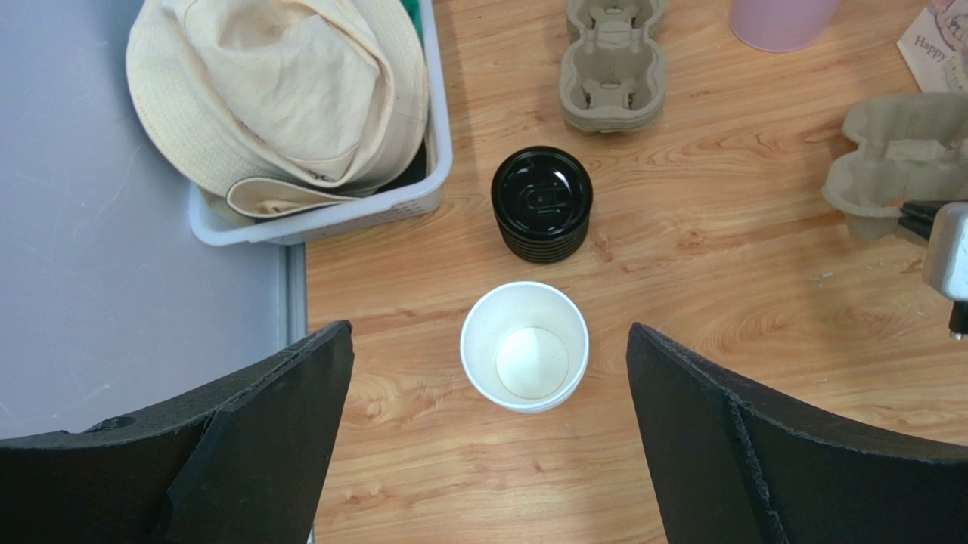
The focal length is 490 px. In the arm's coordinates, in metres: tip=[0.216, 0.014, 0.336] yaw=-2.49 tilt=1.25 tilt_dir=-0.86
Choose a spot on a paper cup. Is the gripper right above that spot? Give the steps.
Paper cup: at (525, 331)
Where the gripper would land: (537, 407)
Error right in the image ≈ -0.015 m
Error up in the image ≈ 0.073 m
Image right, in the arm's axes = (cos(yaw), sin(yaw)) = (cos(-2.49), sin(-2.49)) = (-0.795, -0.606)
Image up, in the arm's axes = (-sin(yaw), cos(yaw)) = (0.606, -0.795)
Move = error right × image right + error up × image up = -0.015 × (-0.795, -0.606) + 0.073 × (0.606, -0.795) = (0.056, -0.049) m
Target = tip + move = (0.216, 0.014) + (0.056, -0.049) = (0.272, -0.035) m
Distance to move = √(0.056² + (-0.049)²) = 0.074 m
Lined up (within 0.02 m)? 0.074 ≥ 0.02, so no
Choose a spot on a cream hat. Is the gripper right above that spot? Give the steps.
Cream hat: at (280, 93)
Where the gripper would land: (537, 407)
Error right in the image ≈ -0.187 m
Error up in the image ≈ 0.230 m
Image right, in the arm's axes = (cos(yaw), sin(yaw)) = (cos(-2.49), sin(-2.49)) = (-0.795, -0.606)
Image up, in the arm's axes = (-sin(yaw), cos(yaw)) = (0.606, -0.795)
Move = error right × image right + error up × image up = -0.187 × (-0.795, -0.606) + 0.230 × (0.606, -0.795) = (0.288, -0.070) m
Target = tip + move = (0.216, 0.014) + (0.288, -0.070) = (0.504, -0.056) m
Distance to move = √(0.288² + (-0.070)²) = 0.296 m
Lined up (within 0.02 m)? 0.296 ≥ 0.02, so no
